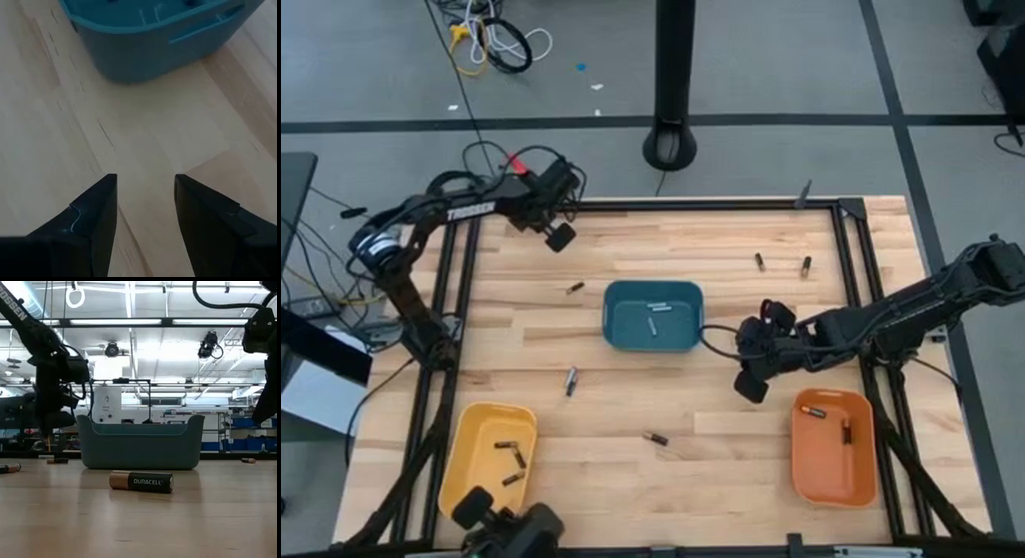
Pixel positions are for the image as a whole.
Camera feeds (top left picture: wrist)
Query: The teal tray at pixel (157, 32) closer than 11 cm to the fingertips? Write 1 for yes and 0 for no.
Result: 1
